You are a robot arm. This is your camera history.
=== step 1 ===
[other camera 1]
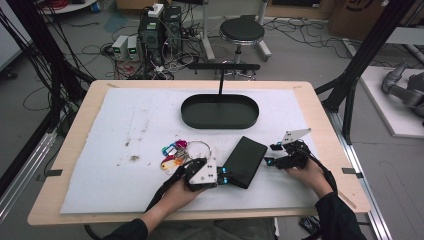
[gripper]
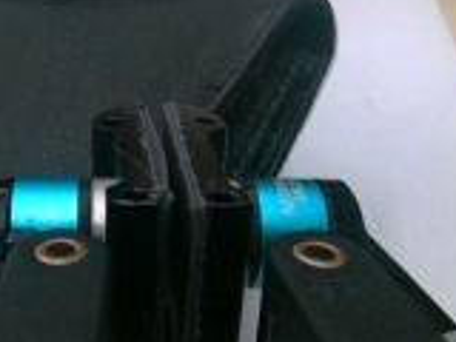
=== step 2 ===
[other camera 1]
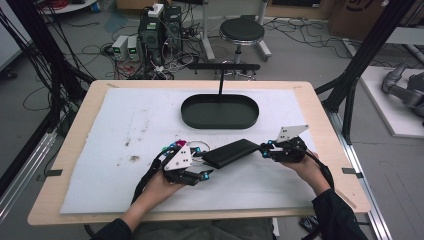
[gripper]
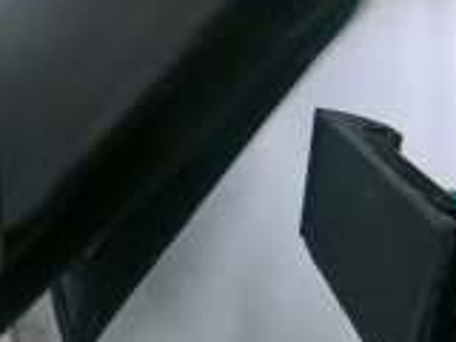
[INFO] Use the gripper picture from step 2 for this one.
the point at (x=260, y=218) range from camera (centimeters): 18.8
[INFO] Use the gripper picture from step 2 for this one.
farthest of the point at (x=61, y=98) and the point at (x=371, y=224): point at (x=61, y=98)
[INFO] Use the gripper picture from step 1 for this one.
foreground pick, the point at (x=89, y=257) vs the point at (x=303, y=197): point at (x=89, y=257)
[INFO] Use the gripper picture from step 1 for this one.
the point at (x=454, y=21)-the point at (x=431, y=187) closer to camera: point at (x=431, y=187)
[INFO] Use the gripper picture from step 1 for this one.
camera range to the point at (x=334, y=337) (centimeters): 6.5
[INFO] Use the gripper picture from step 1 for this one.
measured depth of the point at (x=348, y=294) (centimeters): 7.2
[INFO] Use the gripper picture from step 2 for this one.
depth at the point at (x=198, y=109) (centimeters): 12.2
